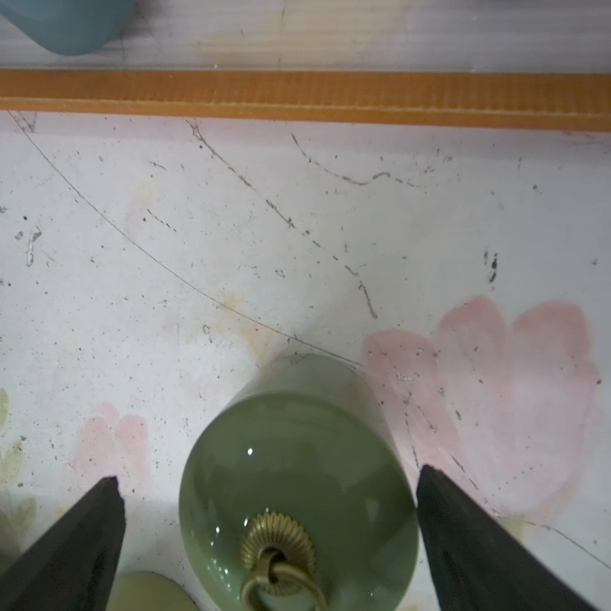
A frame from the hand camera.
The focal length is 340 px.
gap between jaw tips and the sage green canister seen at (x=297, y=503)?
0.4 in
